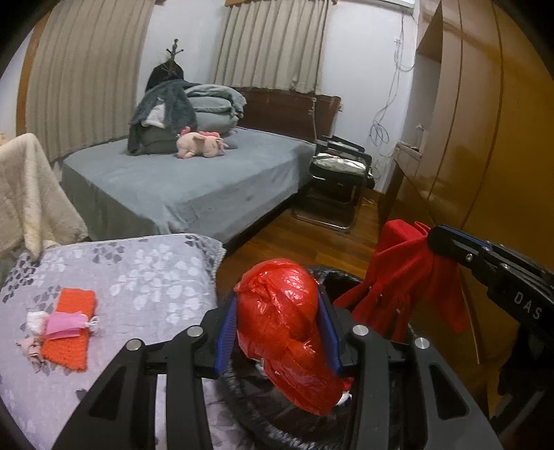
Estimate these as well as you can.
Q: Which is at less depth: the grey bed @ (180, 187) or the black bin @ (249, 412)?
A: the black bin
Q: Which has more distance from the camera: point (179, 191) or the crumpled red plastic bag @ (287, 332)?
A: point (179, 191)
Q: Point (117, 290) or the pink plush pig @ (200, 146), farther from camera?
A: the pink plush pig @ (200, 146)
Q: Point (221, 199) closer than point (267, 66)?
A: yes
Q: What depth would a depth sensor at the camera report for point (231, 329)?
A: approximately 9.2cm
